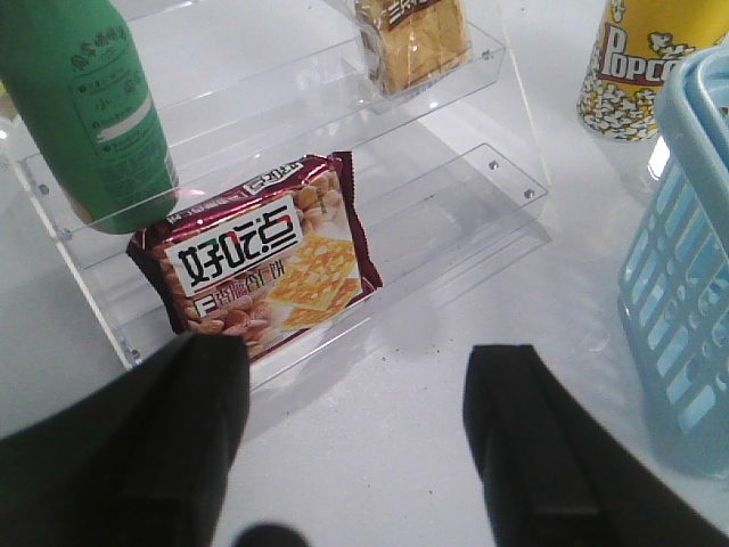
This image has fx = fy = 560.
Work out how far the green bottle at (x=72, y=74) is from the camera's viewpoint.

26.4 cm

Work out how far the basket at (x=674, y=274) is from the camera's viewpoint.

34.5 cm

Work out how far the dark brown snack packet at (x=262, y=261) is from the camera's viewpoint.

34.6 cm

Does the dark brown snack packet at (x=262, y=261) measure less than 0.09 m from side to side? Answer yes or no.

No

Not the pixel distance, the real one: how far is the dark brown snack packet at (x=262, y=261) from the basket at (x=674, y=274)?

25.3 cm

